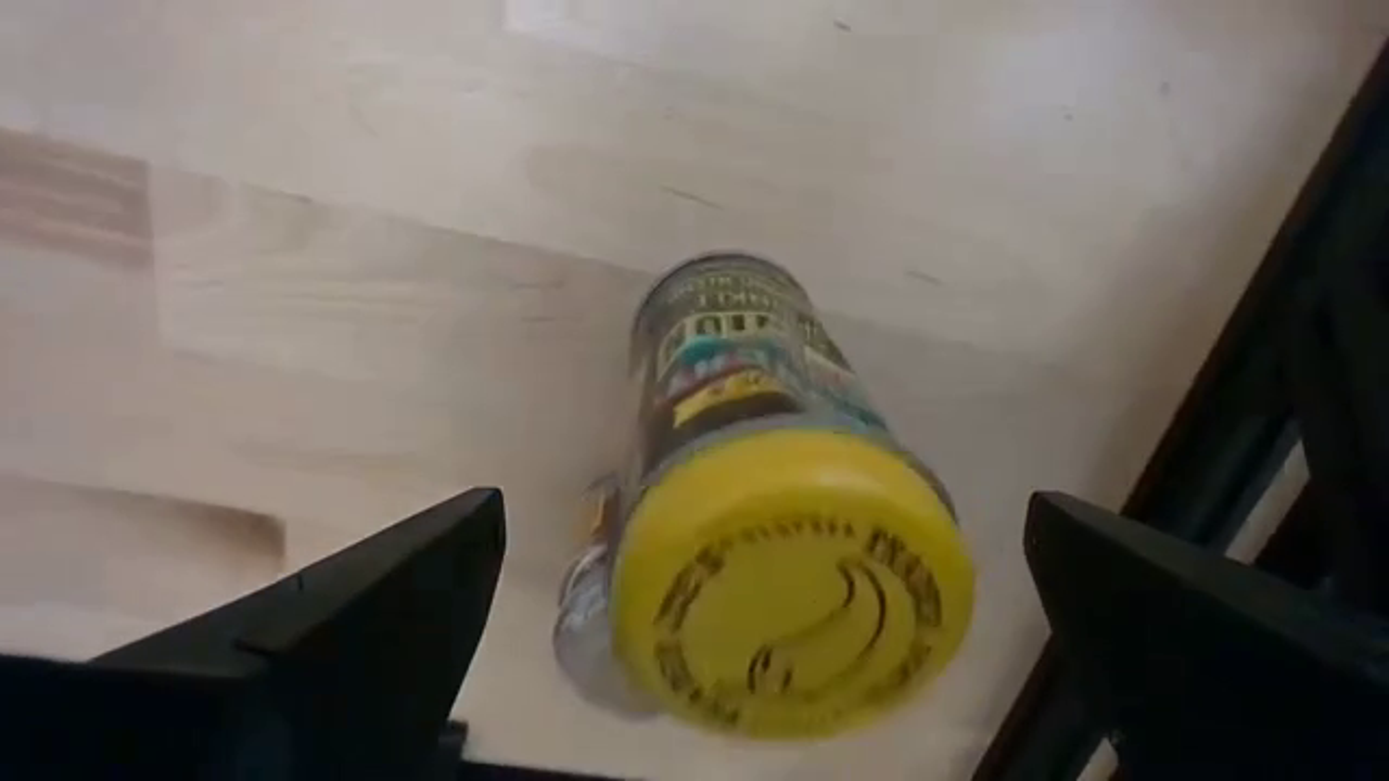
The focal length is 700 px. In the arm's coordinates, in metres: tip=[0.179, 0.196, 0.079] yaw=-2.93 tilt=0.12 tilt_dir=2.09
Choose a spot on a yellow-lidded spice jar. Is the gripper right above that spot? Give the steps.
Yellow-lidded spice jar: pixel (738, 372)
Spot straight below the gripper: (765, 512)
Offset right in the image ~ -0.004 m
Offset up in the image ~ 0.019 m
Image right, in the arm's axes = (cos(yaw), sin(yaw)) = (cos(-2.93), sin(-2.93)) = (-0.978, -0.210)
Image up, in the arm's axes = (-sin(yaw), cos(yaw)) = (0.210, -0.978)
Move = offset right * image right + offset up * image up = -0.004 * (-0.978, -0.210) + 0.019 * (0.210, -0.978) = (0.008, -0.018) m
Target = tip + move = (0.179, 0.196) + (0.008, -0.018) = (0.187, 0.178) m
Length of the move = sqrt(0.008**2 + (-0.018)**2) = 0.01970 m
Lined up (within 0.02 m)? 0.01970 < 0.02, so yes
